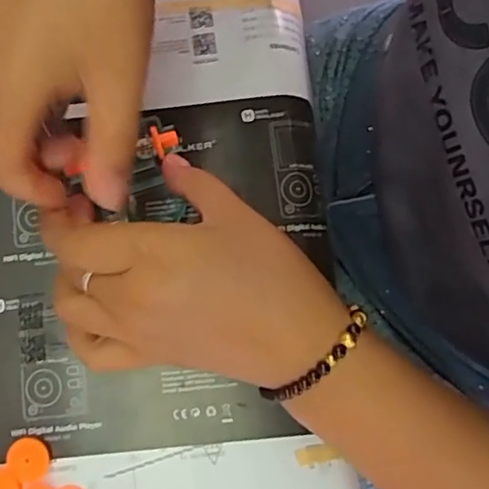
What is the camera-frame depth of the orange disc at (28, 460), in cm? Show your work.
Edges: (27, 436), (27, 483)
Real span across the line of sight ≈ 2.4 cm
Span in pixels = 483 - 436 = 47 px
Focal length ≈ 580 px
Distance = focal length × real span / span in pixels = 580 × 2.4 / 47 = 29.6 cm
